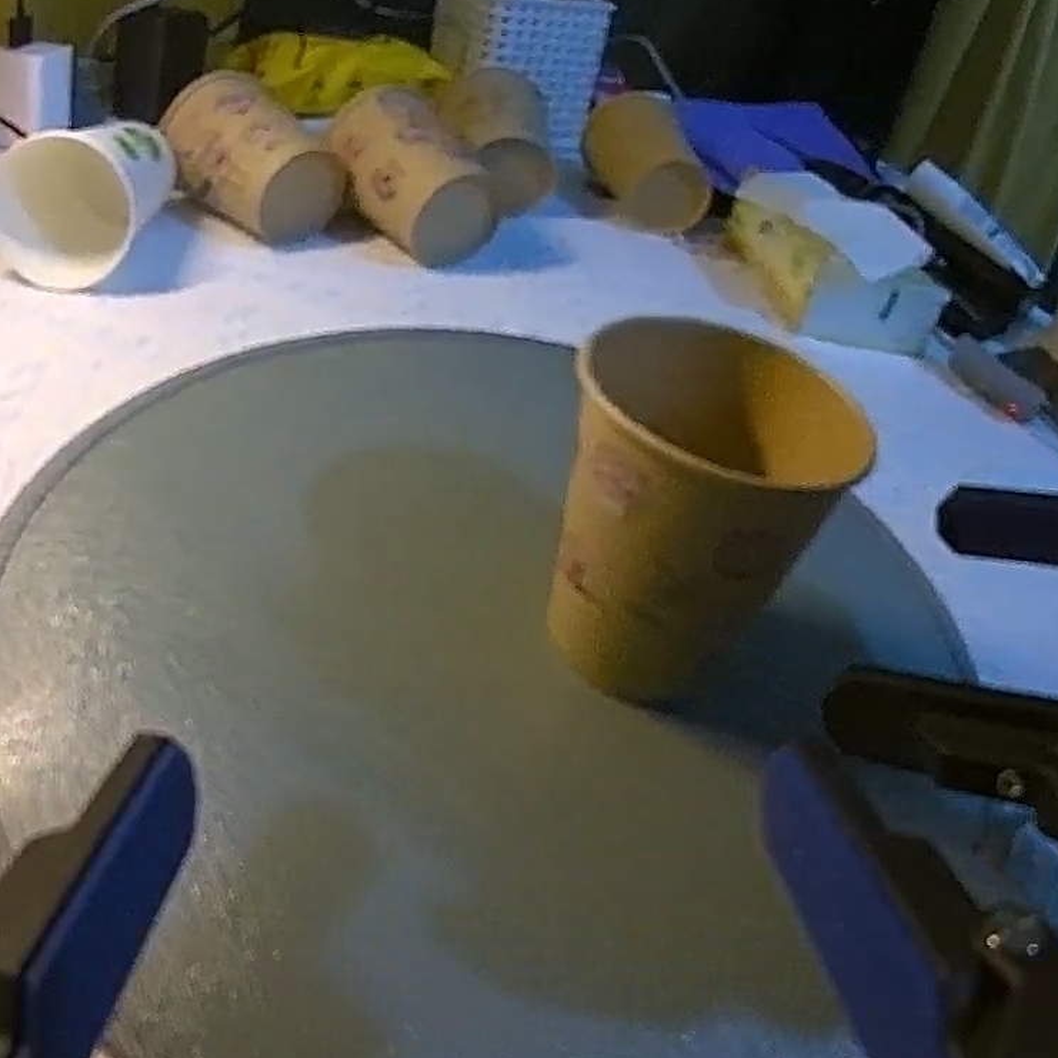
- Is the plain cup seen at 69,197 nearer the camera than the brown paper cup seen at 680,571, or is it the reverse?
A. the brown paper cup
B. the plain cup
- A. the brown paper cup
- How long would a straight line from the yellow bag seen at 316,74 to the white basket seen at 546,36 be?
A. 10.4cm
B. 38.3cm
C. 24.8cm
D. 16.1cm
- D. 16.1cm
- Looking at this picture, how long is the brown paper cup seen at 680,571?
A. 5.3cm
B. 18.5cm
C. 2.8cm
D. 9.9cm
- D. 9.9cm
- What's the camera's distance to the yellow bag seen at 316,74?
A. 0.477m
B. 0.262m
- A. 0.477m
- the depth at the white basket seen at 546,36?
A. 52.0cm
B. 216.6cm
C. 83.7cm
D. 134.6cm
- A. 52.0cm
